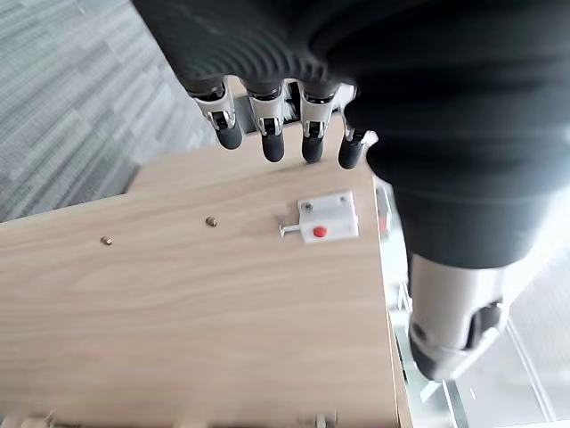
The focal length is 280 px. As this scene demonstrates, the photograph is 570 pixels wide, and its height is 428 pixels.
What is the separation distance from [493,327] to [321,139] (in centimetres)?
13.8

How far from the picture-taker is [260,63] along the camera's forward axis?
73 millimetres

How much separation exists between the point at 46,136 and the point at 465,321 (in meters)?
1.074

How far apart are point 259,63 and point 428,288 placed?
2.88 inches

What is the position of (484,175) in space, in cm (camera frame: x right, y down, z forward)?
(3.6, -1.0, 5.3)

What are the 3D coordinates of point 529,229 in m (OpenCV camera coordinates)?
(0.049, 0.000, 0.057)

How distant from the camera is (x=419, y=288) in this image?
0.245 ft

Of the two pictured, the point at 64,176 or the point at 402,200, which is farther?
the point at 64,176

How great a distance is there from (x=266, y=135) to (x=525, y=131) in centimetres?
15.1

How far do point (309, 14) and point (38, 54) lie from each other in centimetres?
115.7

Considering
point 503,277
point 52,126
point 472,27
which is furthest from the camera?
point 52,126

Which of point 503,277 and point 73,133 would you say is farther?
point 73,133

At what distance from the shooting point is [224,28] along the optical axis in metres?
0.063

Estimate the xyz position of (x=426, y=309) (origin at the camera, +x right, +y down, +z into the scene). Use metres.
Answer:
(0.036, 0.022, 0.075)

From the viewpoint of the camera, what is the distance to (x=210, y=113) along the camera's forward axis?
150 mm

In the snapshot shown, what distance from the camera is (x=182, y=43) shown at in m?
0.071

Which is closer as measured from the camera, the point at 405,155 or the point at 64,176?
the point at 405,155

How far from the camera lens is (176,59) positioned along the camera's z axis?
0.260ft

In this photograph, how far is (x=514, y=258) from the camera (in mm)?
61

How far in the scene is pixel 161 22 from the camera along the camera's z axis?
0.215 feet

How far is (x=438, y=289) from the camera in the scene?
70 mm

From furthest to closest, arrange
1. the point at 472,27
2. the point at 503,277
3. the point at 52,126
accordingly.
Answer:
the point at 52,126 → the point at 503,277 → the point at 472,27
